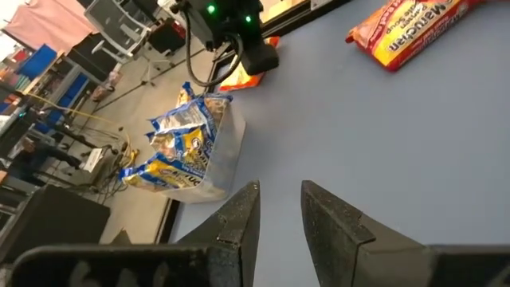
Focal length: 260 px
I need to point straight at the packet located at (402, 27). How much left/right, how much up/down?

right by 190 mm; up by 89 mm

How far does the arm still need to advance before the fingertips are even with the packet located at (402, 27)?

292 mm

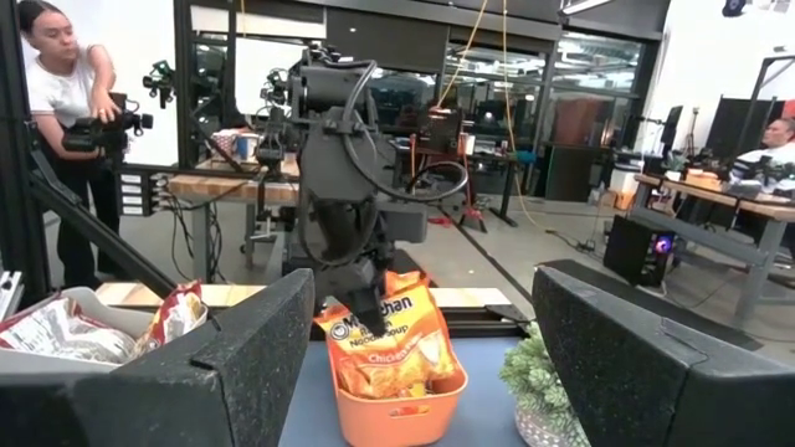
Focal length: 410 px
I need to point straight at the orange crinkly plastic ramen packet located at (381, 365). How much left/right, how much up/down?

left by 25 mm; down by 234 mm

How far does the arm still need to advance before the fingertips are even with the orange crinkly plastic ramen packet located at (381, 365)?

245 mm

